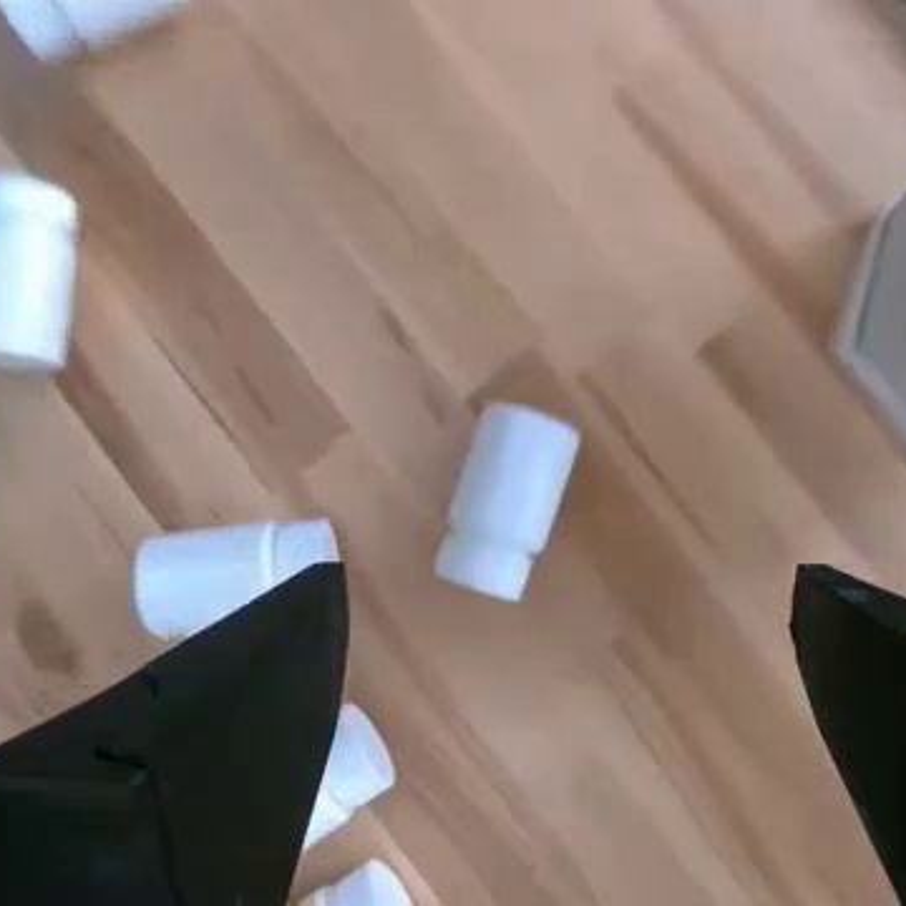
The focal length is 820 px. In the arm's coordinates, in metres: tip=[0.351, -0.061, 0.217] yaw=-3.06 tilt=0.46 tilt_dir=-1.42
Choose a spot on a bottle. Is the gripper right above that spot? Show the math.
Bottle: at (527, 444)
Going straight down, the gripper lands at: (549, 557)
Error right in the image ~ -0.009 m
Error up in the image ~ 0.043 m
Image right, in the arm's axes = (cos(yaw), sin(yaw)) = (cos(-3.06), sin(-3.06)) = (-0.997, -0.082)
Image up, in the arm's axes = (-sin(yaw), cos(yaw)) = (0.082, -0.997)
Move = error right * image right + error up * image up = -0.009 * (-0.997, -0.082) + 0.043 * (0.082, -0.997) = (0.012, -0.042) m
Goal = tip + move = (0.351, -0.061) + (0.012, -0.042) = (0.363, -0.103) m
Length of the move = sqrt(0.012**2 + (-0.042)**2) = 0.044 m
Lined up (within 0.02 m)? 0.044 >= 0.02, so no
